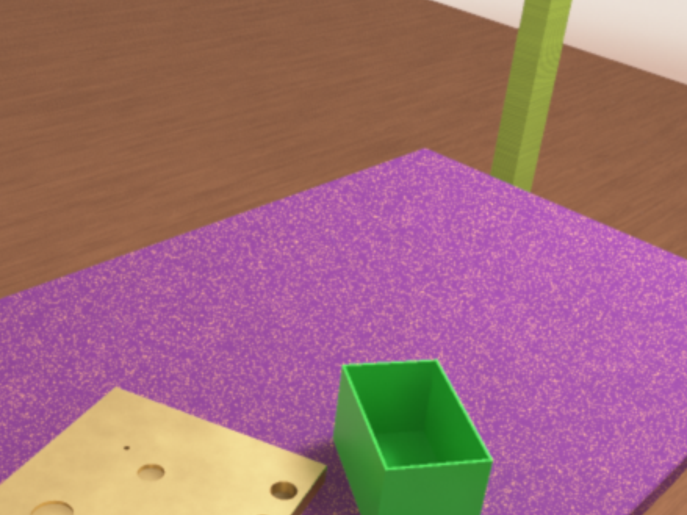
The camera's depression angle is 28 degrees.
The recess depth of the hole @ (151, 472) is 0.005 metres.
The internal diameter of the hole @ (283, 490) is 0.023 metres.
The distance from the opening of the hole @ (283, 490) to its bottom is 0.012 metres.
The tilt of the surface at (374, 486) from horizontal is 89 degrees.
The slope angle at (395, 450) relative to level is 0 degrees.
